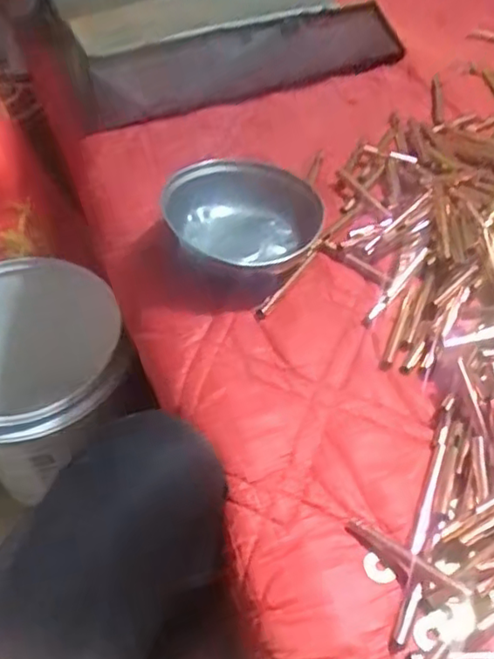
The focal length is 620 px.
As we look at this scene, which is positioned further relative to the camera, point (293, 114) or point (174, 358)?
point (293, 114)

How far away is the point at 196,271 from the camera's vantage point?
1.908 feet

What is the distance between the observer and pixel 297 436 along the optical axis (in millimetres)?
460

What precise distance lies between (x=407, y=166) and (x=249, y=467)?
1.233 feet

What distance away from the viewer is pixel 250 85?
769mm

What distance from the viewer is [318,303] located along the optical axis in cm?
54.8

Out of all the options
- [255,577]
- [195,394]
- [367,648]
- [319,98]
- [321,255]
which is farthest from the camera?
[319,98]

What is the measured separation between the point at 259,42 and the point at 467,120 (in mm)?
245

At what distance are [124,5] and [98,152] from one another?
259 millimetres

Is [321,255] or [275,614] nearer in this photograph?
[275,614]

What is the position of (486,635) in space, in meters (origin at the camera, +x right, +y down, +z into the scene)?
(0.148, 0.188, 0.356)

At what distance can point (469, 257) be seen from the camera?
544 millimetres

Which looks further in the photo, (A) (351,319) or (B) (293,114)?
(B) (293,114)

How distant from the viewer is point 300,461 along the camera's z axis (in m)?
0.445

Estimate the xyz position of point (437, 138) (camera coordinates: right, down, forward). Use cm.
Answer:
(20.7, -20.3, 70.1)

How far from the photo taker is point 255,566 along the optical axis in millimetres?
395

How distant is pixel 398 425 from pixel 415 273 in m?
0.155

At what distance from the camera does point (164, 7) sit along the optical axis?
0.946 metres

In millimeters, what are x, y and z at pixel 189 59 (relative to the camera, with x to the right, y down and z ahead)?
(-61, -282, 701)

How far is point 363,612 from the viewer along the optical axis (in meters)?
0.368

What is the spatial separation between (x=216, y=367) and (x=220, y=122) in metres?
0.356

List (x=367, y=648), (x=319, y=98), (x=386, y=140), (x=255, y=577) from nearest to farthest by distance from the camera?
1. (x=367, y=648)
2. (x=255, y=577)
3. (x=386, y=140)
4. (x=319, y=98)

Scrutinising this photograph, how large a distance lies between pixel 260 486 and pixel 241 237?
0.878ft
